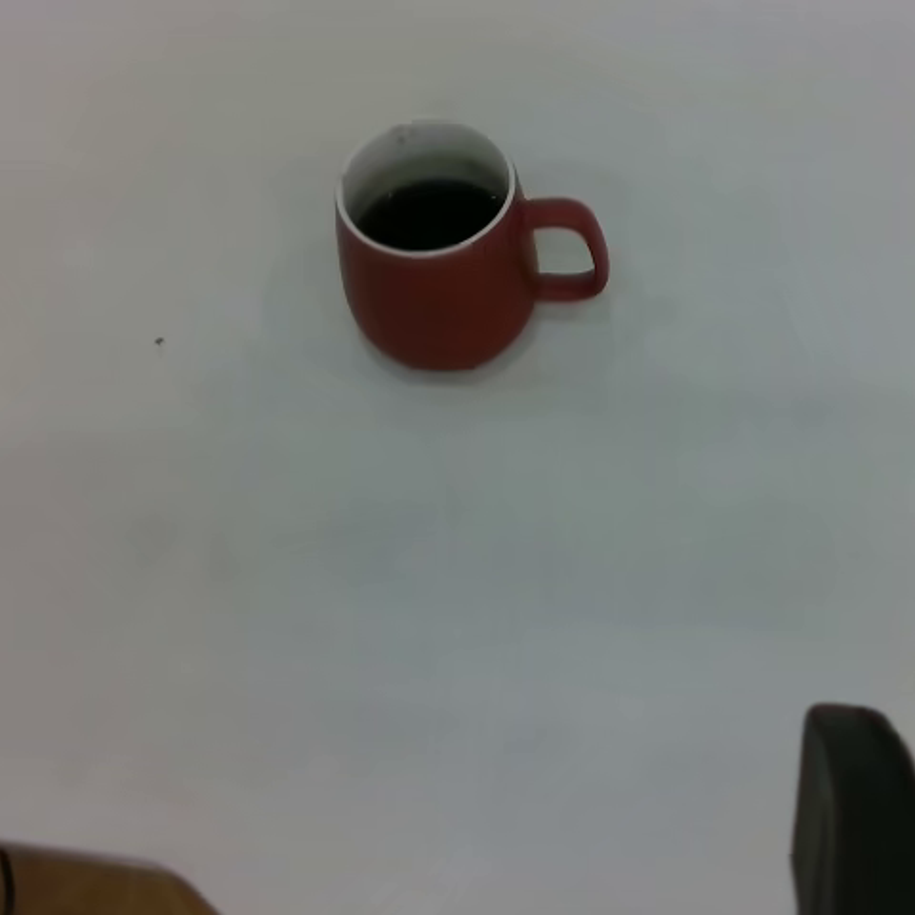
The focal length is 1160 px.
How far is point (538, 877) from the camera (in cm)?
46.1
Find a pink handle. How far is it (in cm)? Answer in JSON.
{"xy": [544, 214], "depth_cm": 53.7}
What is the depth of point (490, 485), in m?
0.552
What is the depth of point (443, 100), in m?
0.683
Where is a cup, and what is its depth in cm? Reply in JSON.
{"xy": [447, 309], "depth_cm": 52.9}
